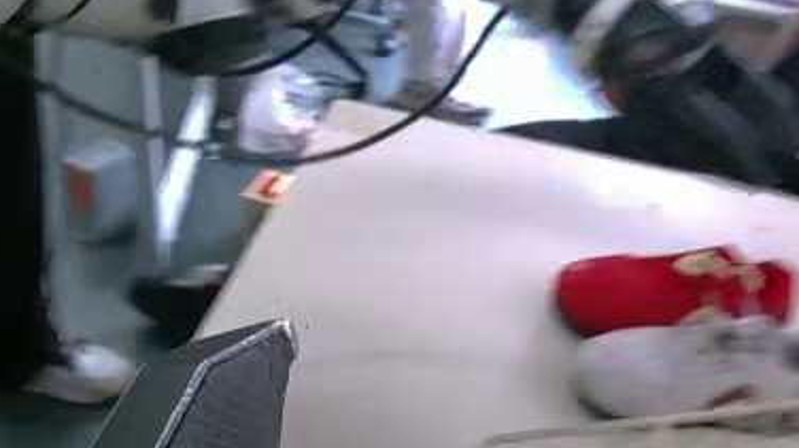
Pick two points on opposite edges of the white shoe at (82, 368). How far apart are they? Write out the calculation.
True span ≈ 8.1 cm
Endpoints: (74, 401), (88, 345)
Span in the image = √((88 − 74)² + (401 − 345)²) = 58 px
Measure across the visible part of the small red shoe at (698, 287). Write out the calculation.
True span ≈ 15.5 cm
Endpoints: (555, 297), (795, 281)
Span in the image = √((795 − 555)² + (297 − 281)²) = 241 px
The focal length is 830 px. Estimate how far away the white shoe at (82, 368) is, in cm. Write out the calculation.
Depth = focal length × true span ÷ span in the image = 830 × 8.1 ÷ 58 = 115.9 cm
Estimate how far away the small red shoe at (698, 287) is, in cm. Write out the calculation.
Depth = focal length × true span ÷ span in the image = 830 × 15.5 ÷ 241 = 53.4 cm
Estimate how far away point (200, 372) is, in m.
0.078
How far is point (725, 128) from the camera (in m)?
0.409
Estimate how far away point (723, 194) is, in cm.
72.9
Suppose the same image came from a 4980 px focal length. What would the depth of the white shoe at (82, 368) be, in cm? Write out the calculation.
Depth = focal length × true span ÷ span in the image = 4980 × 8.1 ÷ 58 = 695.5 cm
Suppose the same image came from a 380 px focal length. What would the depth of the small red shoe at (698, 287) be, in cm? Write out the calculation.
Depth = focal length × true span ÷ span in the image = 380 × 15.5 ÷ 241 = 24.4 cm
